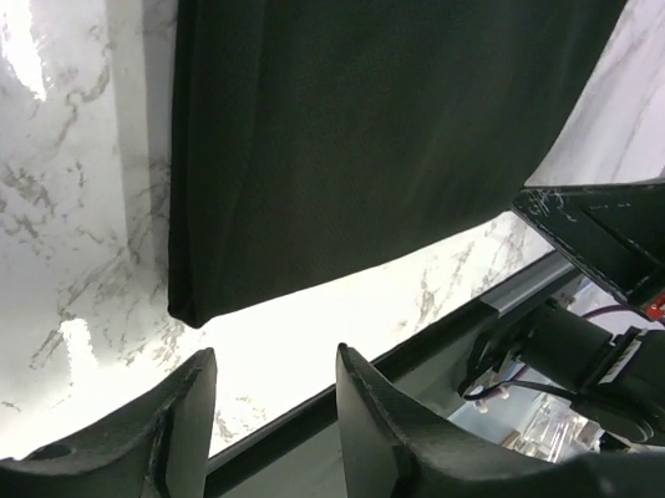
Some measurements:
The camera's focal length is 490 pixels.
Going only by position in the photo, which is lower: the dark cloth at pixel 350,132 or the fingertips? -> The fingertips
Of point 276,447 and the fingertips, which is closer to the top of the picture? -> The fingertips
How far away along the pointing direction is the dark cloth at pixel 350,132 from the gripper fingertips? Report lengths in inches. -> About 2.2 in
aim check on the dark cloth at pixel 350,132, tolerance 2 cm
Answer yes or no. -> No
